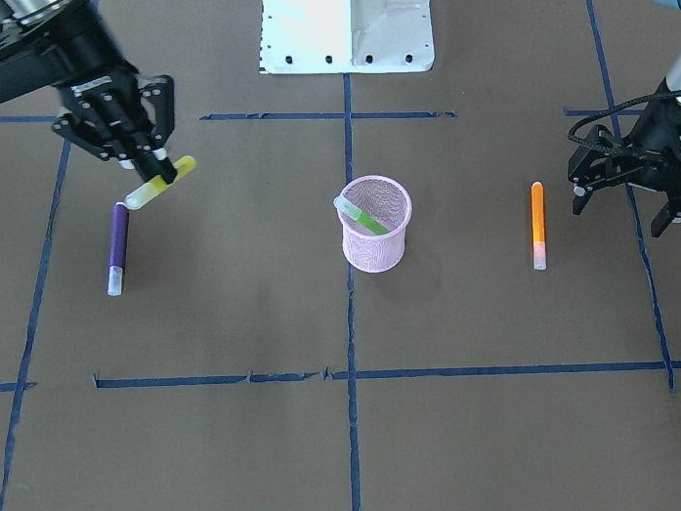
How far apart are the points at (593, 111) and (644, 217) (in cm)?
19.9
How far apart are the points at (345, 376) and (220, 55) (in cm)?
54.1
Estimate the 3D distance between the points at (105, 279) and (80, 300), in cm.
3.9
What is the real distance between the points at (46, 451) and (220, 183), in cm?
40.4
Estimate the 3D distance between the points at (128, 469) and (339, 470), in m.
0.243
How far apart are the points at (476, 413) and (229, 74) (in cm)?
62.1
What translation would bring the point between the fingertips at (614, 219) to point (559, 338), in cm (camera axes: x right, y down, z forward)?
-3.1, 13.9, 12.3
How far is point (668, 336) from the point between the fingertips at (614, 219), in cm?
22.2
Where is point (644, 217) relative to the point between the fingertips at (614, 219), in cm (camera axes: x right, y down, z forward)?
10.9, -2.6, 20.8
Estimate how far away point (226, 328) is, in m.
0.850
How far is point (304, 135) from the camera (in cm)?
97.3
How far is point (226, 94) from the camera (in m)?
1.006
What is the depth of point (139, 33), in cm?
103.9
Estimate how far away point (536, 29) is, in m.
1.077
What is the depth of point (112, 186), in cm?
92.4
